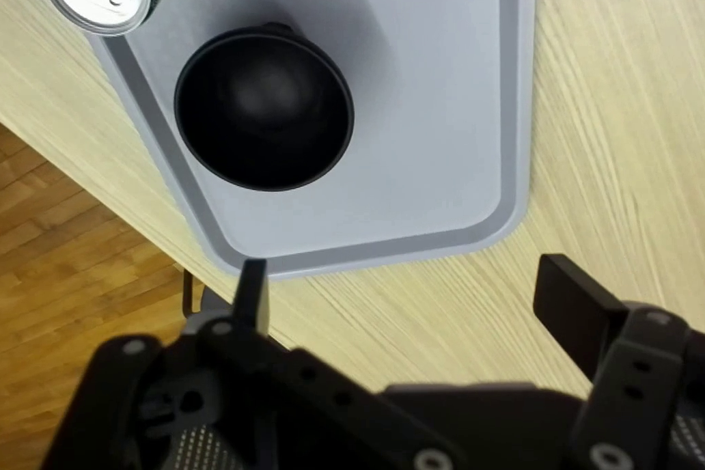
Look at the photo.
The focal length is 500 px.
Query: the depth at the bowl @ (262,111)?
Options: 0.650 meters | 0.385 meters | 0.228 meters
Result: 0.385 meters
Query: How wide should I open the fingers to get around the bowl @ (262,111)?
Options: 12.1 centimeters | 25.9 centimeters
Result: 12.1 centimeters
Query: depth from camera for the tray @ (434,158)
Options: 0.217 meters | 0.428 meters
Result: 0.428 meters
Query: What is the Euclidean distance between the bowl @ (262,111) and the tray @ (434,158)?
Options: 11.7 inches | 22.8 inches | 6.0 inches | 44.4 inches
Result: 6.0 inches
